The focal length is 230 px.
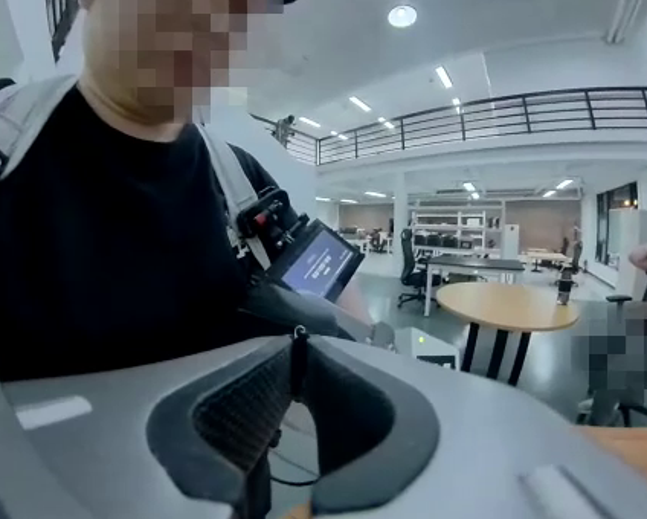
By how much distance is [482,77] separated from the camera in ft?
10.08

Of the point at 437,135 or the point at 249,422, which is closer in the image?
the point at 249,422

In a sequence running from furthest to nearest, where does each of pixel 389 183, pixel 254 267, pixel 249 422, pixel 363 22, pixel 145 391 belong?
pixel 389 183, pixel 363 22, pixel 254 267, pixel 249 422, pixel 145 391

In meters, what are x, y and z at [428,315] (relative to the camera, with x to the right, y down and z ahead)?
(1.445, 0.793, 3.104)

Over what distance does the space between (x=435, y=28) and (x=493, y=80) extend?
1.36m

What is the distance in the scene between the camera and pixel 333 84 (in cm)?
402.3

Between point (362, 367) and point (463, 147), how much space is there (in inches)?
182.55

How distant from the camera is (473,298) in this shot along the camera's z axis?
156.4cm

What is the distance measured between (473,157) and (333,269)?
4.46m

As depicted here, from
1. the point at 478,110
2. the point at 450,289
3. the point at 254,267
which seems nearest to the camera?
the point at 254,267

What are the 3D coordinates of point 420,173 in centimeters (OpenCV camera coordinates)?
(197.6, -167.7, 427.0)

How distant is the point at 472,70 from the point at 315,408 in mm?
5354

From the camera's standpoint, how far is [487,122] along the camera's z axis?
10.426 feet

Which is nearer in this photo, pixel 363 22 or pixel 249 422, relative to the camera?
pixel 249 422

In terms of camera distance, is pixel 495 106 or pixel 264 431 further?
pixel 495 106

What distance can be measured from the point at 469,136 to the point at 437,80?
1.33m

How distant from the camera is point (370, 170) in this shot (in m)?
4.82

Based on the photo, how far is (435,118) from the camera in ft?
12.26

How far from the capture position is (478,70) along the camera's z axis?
3.00 m

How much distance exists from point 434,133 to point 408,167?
2.720 feet

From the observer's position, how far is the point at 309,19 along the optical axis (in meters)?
2.57

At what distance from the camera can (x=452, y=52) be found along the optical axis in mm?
2845

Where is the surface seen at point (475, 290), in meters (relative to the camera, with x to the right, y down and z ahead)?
(1.225, 0.280, 1.727)
